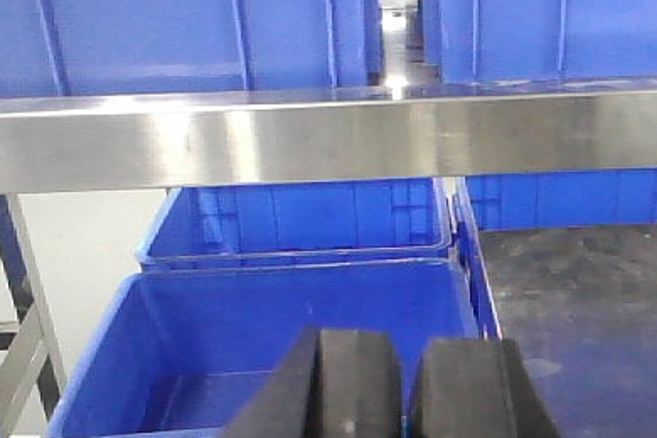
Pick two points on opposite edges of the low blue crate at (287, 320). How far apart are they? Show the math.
Actual span ≈ 47.3 cm
Edge pixels: (49, 430), (421, 259)
Apparent span = √((421 − 49)² + (430 − 259)²) = 409 px
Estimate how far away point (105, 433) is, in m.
0.900
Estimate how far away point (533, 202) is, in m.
1.285
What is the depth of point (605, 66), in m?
0.635
